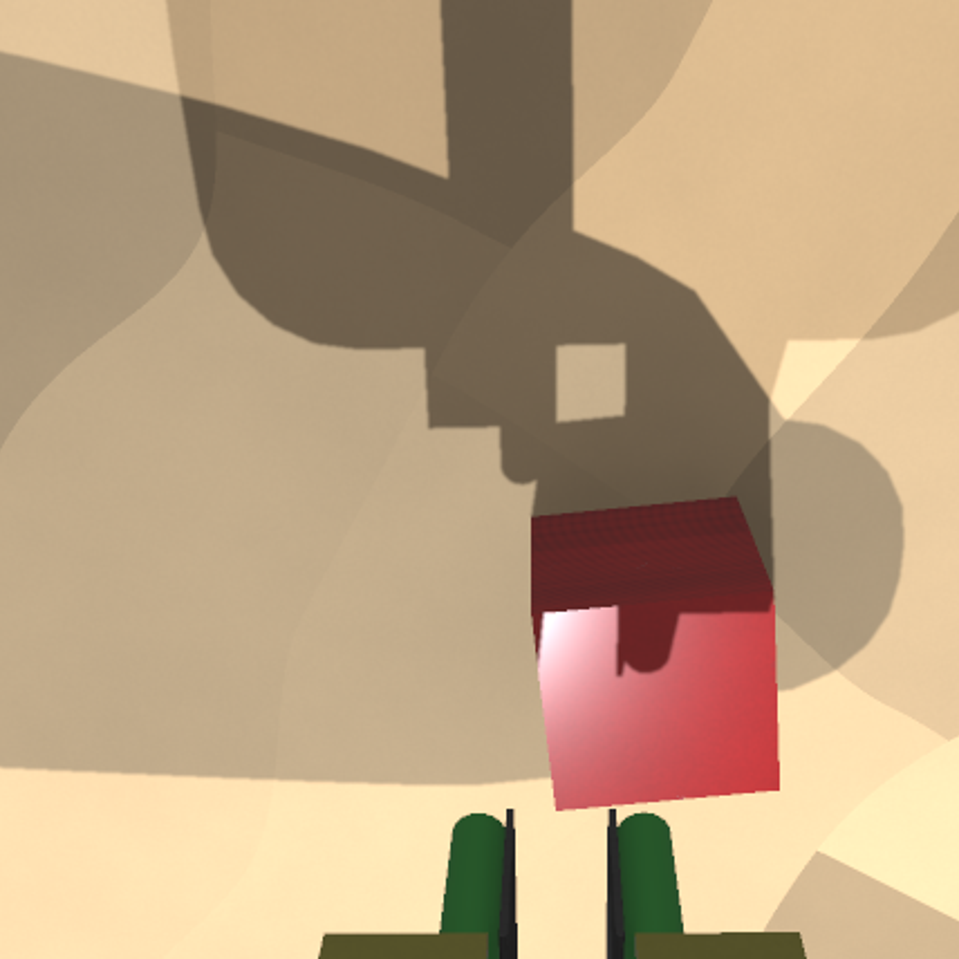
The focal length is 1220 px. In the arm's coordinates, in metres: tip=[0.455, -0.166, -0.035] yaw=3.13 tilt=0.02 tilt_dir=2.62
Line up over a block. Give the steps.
Block: at (655, 653)
Where the gripper would land: (555, 712)
Error right in the image ≈ 0.015 m
Error up in the image ≈ 0.010 m
Image right, in the arm's axes = (cos(yaw), sin(yaw)) = (cos(3.13), sin(3.13)) = (-1.000, 0.012)
Image up, in the arm's axes = (-sin(yaw), cos(yaw)) = (-0.012, -1.000)
Move = error right × image right + error up × image up = 0.015 × (-1.000, 0.012) + 0.010 × (-0.012, -1.000) = (-0.015, -0.010) m
New position = tip + move = (0.455, -0.166) + (-0.015, -0.010) = (0.440, -0.176) m
Length of the move = √((-0.015)² + (-0.010)²) = 0.018 m
Lined up before the move (within 0.02 m)? 0.018 < 0.02, so yes
